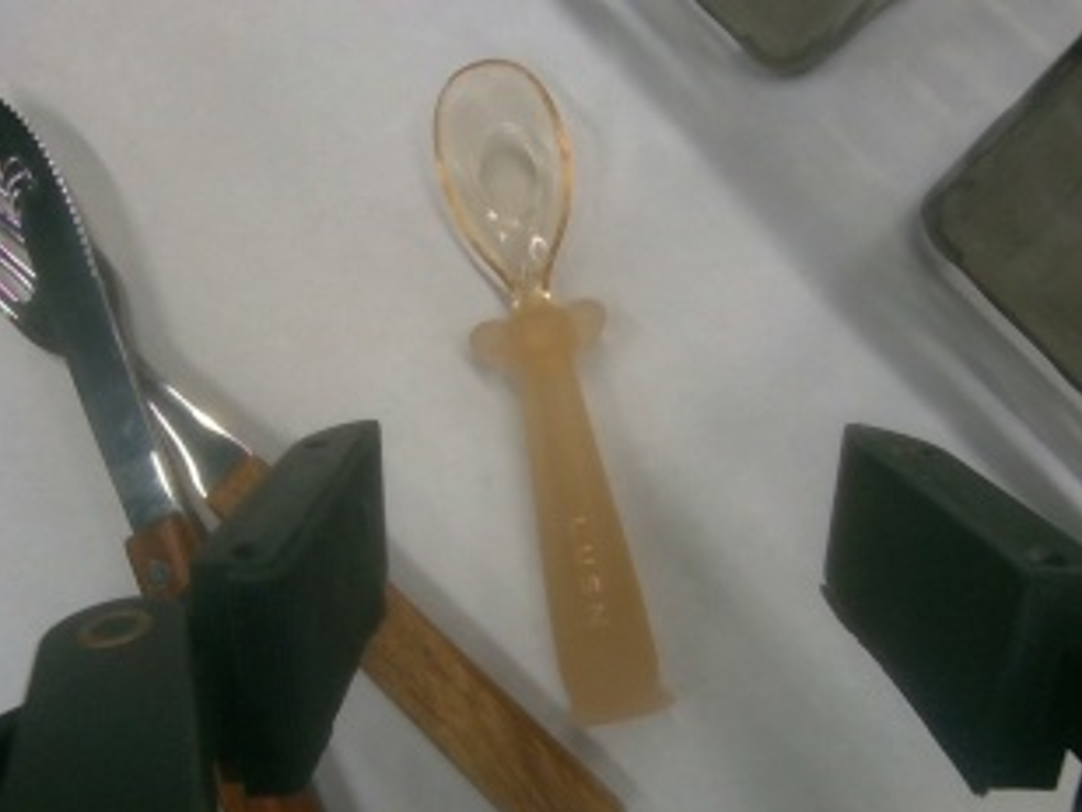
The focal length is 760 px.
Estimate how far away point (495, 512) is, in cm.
15.5
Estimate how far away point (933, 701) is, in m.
0.078
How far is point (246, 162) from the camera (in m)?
0.170
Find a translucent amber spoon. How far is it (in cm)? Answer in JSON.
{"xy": [498, 131], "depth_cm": 16.8}
